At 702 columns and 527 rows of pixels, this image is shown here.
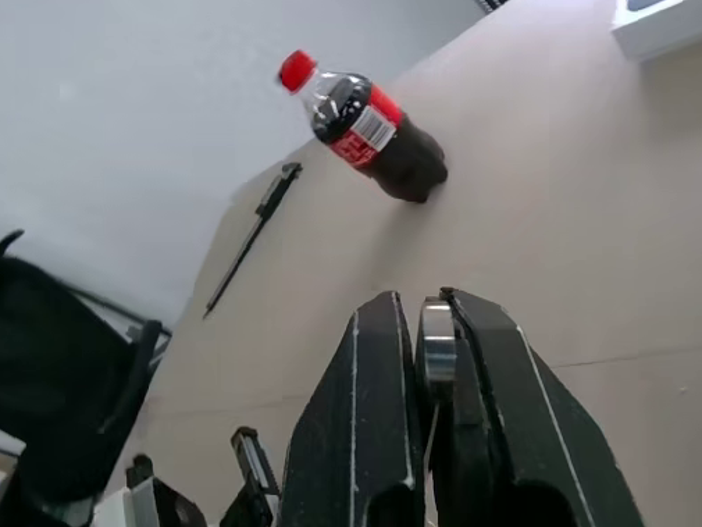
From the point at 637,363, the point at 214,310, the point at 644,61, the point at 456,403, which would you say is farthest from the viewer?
the point at 214,310

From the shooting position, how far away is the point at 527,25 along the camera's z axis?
46.5cm

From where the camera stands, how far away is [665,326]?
24.6 cm

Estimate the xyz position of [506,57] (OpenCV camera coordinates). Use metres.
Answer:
(0.134, -0.177, 0.466)

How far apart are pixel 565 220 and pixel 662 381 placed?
4.74 inches

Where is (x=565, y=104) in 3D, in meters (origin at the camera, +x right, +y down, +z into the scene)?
(0.150, -0.111, 0.379)

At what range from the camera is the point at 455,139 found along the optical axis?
0.47 meters

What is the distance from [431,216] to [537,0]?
21.7 cm

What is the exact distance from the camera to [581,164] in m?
0.34

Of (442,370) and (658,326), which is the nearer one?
(442,370)

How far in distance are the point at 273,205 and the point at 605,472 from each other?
0.69 meters

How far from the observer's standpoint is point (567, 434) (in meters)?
0.06

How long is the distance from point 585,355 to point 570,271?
5.3 cm

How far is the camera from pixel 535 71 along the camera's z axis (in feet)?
1.40

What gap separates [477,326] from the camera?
77 mm

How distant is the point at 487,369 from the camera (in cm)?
6.8

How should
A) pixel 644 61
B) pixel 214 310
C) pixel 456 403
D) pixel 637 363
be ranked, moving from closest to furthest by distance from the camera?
pixel 456 403, pixel 637 363, pixel 644 61, pixel 214 310

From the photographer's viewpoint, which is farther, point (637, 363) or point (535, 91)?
point (535, 91)

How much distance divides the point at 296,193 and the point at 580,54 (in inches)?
15.29

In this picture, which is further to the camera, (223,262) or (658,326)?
(223,262)

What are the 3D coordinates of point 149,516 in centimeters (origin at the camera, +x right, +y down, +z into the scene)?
(-8.3, 10.4, 22.4)

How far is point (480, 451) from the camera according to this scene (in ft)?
0.20

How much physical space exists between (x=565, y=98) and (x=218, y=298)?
49.9 centimetres
